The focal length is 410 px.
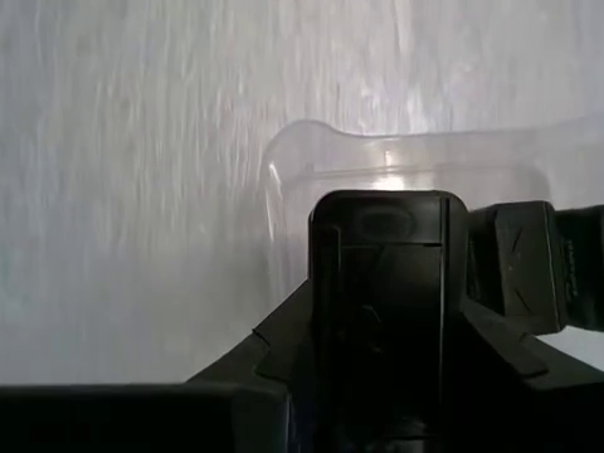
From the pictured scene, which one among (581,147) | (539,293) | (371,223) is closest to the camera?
(371,223)

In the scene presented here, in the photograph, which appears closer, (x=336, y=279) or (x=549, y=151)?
(x=336, y=279)

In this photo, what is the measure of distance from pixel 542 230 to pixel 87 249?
9.19 inches

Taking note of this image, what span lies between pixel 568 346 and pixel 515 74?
0.184 meters

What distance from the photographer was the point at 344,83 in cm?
25.1

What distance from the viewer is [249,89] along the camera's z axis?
246 mm

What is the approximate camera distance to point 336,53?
9.90 inches

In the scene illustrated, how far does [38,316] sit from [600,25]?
15.83 inches

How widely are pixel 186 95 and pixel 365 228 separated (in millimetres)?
199

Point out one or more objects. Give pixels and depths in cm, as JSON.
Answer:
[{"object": "dark spice block", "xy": [379, 296], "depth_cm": 7.6}]

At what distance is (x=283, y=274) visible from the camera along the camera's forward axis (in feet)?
0.795

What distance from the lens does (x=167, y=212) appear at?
0.239m

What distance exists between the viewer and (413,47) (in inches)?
10.08

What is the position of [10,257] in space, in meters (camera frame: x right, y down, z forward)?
(-0.157, 0.017, 0.232)

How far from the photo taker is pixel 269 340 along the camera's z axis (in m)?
0.072

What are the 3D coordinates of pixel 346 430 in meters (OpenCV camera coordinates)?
(0.008, 0.038, 0.076)

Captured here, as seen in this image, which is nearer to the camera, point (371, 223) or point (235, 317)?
point (371, 223)

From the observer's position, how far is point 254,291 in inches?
9.48
